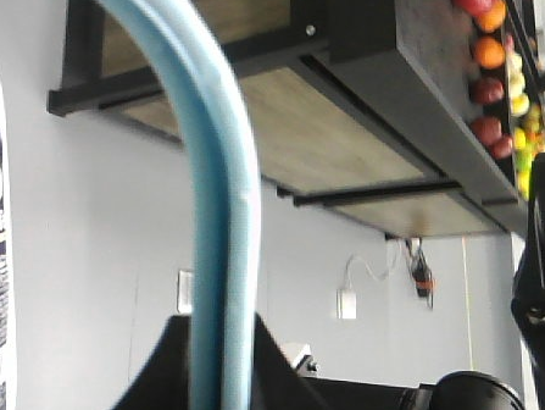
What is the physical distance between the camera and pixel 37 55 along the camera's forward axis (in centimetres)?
121.2

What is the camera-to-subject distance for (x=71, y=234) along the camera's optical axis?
126.1 cm

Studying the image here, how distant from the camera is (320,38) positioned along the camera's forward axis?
0.889 metres

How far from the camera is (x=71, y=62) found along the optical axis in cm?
127.9

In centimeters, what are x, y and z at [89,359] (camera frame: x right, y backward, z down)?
(-39.8, -128.9, 33.7)

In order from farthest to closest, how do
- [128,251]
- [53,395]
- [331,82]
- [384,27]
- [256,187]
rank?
[128,251], [53,395], [331,82], [384,27], [256,187]

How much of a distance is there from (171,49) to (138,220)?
1.402 meters

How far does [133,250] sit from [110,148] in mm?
251

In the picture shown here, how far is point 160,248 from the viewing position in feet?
4.981

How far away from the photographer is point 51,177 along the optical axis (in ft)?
4.004

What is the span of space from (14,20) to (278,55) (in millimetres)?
604

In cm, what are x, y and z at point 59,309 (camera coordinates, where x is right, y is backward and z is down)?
(-44.5, -122.7, 21.8)

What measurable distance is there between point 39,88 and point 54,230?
29.4 centimetres

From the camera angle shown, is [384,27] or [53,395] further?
[53,395]

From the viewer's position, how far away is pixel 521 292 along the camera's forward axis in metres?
0.412

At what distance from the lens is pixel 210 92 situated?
0.086m

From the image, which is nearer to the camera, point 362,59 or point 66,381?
point 362,59

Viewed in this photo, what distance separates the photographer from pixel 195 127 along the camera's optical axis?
87mm

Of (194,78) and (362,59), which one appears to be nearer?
(194,78)

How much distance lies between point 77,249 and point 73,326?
0.164 metres

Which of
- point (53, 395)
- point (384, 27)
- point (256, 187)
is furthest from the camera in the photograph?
point (53, 395)

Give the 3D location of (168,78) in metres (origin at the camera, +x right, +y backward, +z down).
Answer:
(-0.015, -0.084, -0.018)

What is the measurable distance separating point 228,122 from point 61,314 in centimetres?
124.6
